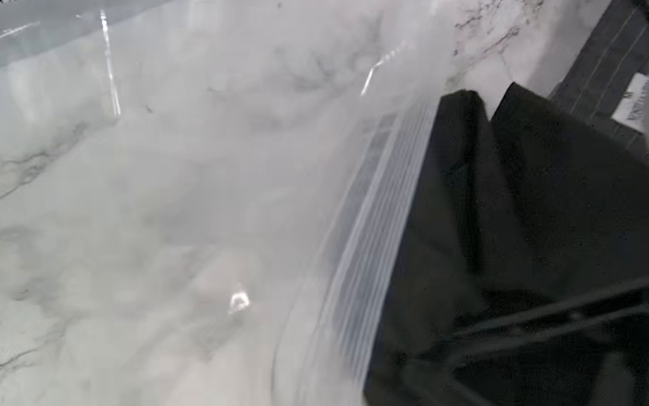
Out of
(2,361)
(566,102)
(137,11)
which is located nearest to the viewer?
(2,361)

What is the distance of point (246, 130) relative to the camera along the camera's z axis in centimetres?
30.8

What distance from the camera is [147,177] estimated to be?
0.962 feet

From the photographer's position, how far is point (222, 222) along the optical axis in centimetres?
28.8

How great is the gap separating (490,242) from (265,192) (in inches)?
5.26

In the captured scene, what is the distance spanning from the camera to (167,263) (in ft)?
0.91

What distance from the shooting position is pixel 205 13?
33.2cm

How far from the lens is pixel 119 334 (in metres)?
0.26

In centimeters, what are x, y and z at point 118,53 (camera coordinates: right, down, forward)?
(-13.3, -8.8, 31.9)

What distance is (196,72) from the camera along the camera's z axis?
31.8cm

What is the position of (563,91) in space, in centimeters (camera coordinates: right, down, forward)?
(14.6, -6.1, 30.8)

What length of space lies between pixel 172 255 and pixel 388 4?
21.4 cm

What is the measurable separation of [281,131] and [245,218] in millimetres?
58

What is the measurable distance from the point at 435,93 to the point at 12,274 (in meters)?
0.28

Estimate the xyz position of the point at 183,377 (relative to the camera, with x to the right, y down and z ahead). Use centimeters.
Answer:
(-8.0, 9.3, 25.6)

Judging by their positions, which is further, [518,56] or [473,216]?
[518,56]

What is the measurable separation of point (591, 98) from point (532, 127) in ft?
0.19

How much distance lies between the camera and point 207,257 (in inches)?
11.03

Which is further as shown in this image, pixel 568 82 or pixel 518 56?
pixel 518 56

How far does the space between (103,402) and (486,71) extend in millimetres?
310

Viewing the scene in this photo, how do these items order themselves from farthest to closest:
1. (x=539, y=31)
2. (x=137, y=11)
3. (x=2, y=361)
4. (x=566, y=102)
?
(x=539, y=31), (x=137, y=11), (x=566, y=102), (x=2, y=361)

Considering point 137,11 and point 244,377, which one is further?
point 137,11

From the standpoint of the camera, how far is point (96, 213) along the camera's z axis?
11.08 inches
